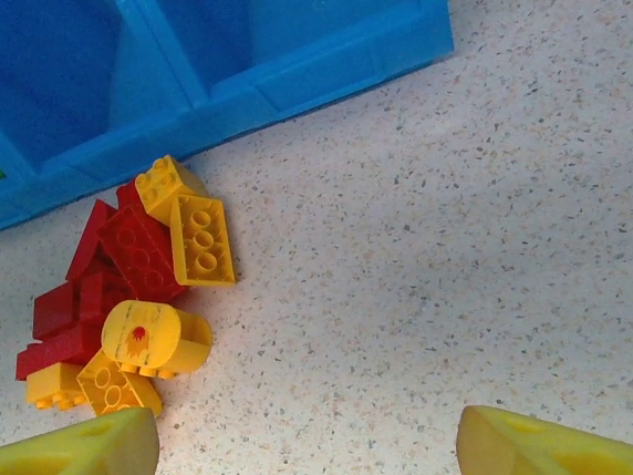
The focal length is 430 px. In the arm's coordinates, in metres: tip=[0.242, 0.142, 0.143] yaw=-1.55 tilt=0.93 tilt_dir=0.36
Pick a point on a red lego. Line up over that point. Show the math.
Red lego: at (135, 240)
Going straight down, the gripper lands at: (423, 441)
Offset right in the picture ≈ -0.161 m
Offset up in the picture ≈ 0.123 m
Picture right, in the arm's axes = (cos(yaw), sin(yaw)) = (cos(-1.55), sin(-1.55)) = (0.021, -1.000)
Picture up, in the arm's axes = (-sin(yaw), cos(yaw)) = (1.000, 0.021)
Move = offset right * picture right + offset up * picture up = -0.161 * (0.021, -1.000) + 0.123 * (1.000, 0.021) = (0.120, 0.164) m
Goal = tip + move = (0.242, 0.142) + (0.120, 0.164) = (0.362, 0.306) m
Length of the move = sqrt(0.120^2 + 0.164^2) = 0.203 m
Lined up before the move (within 0.02 m)? 0.203 >= 0.02, so no
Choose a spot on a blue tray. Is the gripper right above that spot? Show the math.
Blue tray: at (75, 91)
Going straight down, the gripper lands at: (423, 441)
Offset right in the picture ≈ -0.250 m
Offset up in the picture ≈ 0.282 m
Picture right, in the arm's axes = (cos(yaw), sin(yaw)) = (cos(-1.55), sin(-1.55)) = (0.021, -1.000)
Picture up, in the arm's axes = (-sin(yaw), cos(yaw)) = (1.000, 0.021)
Move = offset right * picture right + offset up * picture up = -0.250 * (0.021, -1.000) + 0.282 * (1.000, 0.021) = (0.277, 0.256) m
Goal = tip + move = (0.242, 0.142) + (0.277, 0.256) = (0.519, 0.398) m
Length of the move = sqrt(0.277^2 + 0.256^2) = 0.377 m
Lined up (within 0.02 m)? 0.377 >= 0.02, so no
